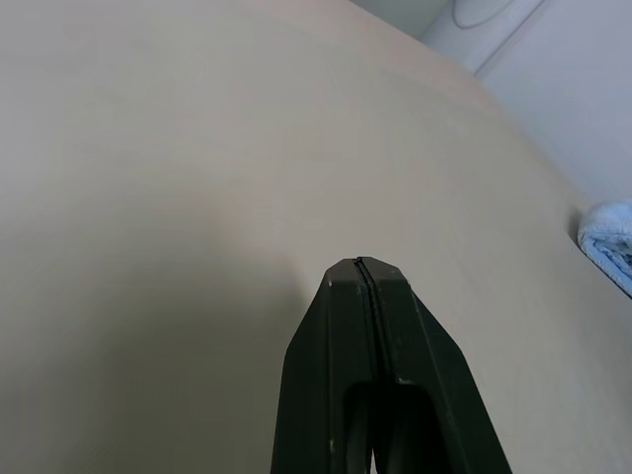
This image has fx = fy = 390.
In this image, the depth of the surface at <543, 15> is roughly 32.4 in.
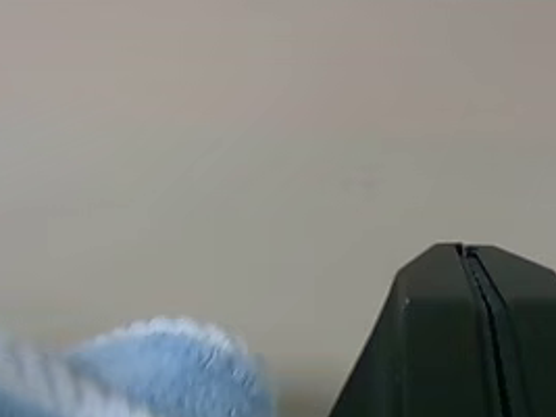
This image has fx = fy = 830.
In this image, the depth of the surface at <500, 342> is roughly 2.7 in.
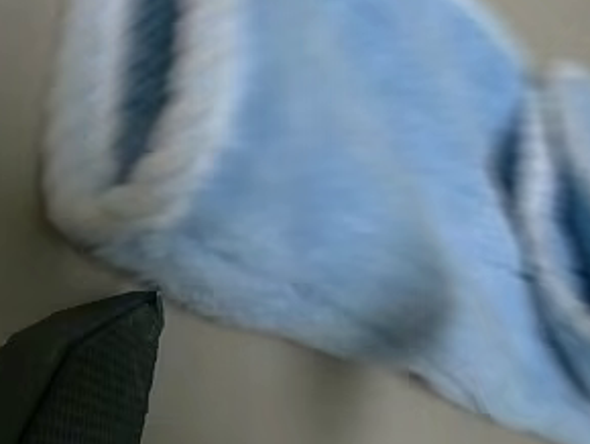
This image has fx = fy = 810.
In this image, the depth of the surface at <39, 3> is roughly 4.5 in.
